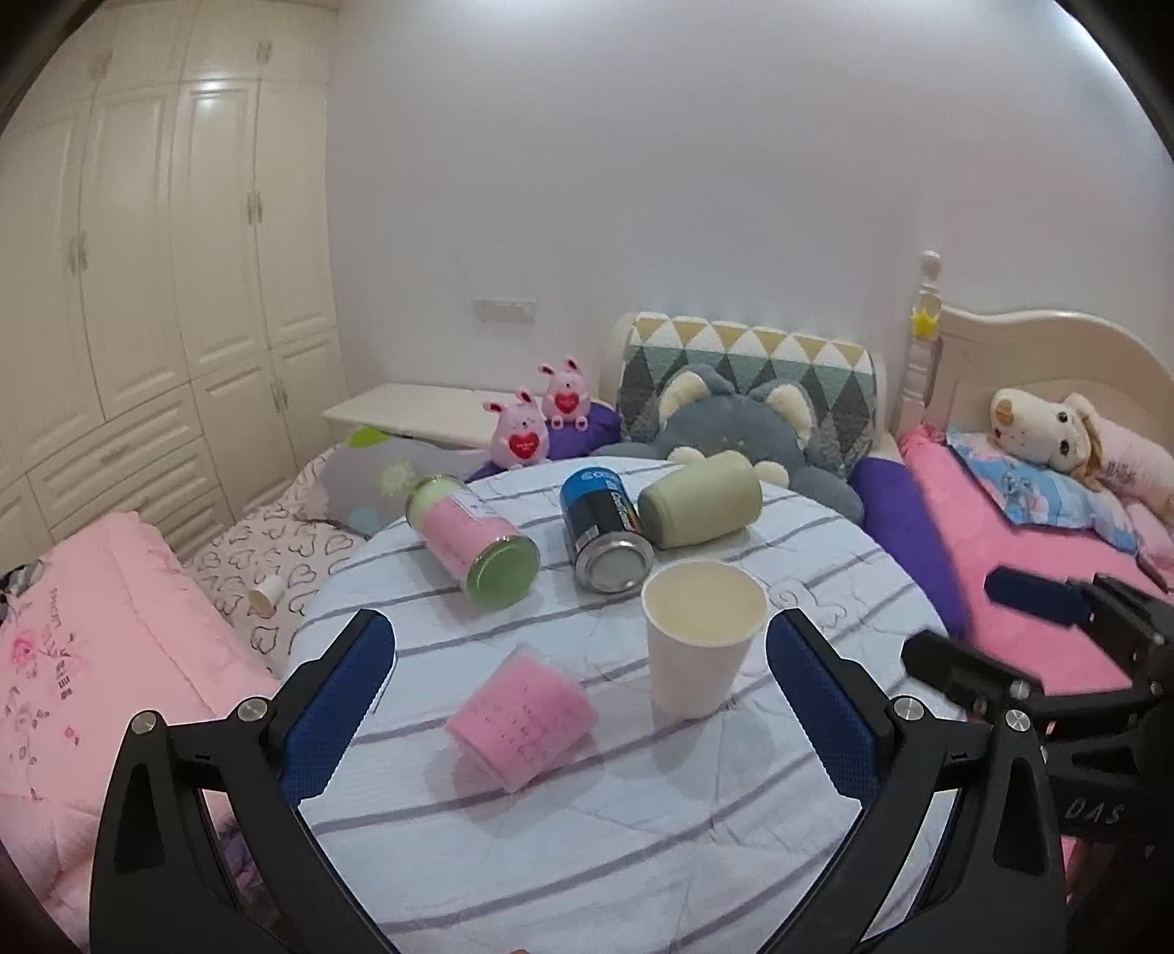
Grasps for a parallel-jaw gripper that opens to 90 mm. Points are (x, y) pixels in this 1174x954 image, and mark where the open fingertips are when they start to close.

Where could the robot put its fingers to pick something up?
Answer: [[465, 693], [589, 762]]

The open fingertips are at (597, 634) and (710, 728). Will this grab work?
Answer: No

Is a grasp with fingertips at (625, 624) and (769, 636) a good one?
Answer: Yes

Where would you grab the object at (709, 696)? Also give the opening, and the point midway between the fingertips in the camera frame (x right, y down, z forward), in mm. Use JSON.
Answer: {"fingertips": [[626, 617], [770, 647]], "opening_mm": 90, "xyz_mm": [73, 90, 252]}

